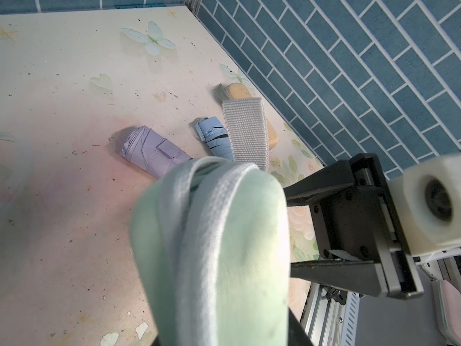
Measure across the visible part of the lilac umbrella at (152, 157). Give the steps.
Real size ≈ 6.2 cm
Edges: (144, 170), (165, 138)
Size in the image = √((165 - 144)² + (170 - 138)²) = 38 px
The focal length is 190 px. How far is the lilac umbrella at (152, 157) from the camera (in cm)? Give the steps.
Depth = focal length · real size / size in the image = 190 · 6.2 / 38 = 31.0 cm
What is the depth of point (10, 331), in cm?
19.4
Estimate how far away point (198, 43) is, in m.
0.536
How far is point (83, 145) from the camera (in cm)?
29.1
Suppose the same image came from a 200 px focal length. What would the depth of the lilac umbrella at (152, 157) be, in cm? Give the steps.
Depth = focal length · real size / size in the image = 200 · 6.2 / 38 = 32.6 cm
